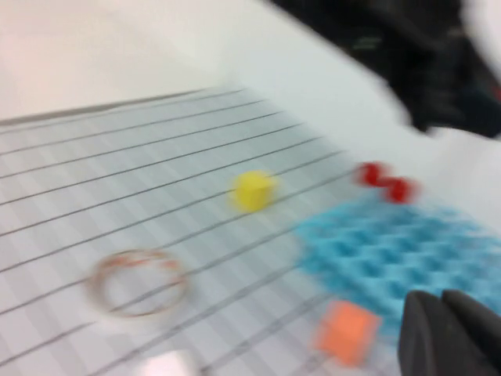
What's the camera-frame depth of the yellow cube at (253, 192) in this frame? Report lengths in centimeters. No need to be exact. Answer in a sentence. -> Seen from the camera, the yellow cube at (253, 192) lies at a depth of 54 centimeters.
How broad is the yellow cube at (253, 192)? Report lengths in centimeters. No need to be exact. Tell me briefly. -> The yellow cube at (253, 192) is approximately 5 centimeters in width.
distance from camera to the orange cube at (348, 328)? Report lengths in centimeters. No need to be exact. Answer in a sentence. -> In camera coordinates, the orange cube at (348, 328) has a depth of 40 centimeters.
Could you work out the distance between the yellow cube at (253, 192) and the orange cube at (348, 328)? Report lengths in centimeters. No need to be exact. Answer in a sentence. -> The yellow cube at (253, 192) and the orange cube at (348, 328) sit about 20 centimeters from each other.
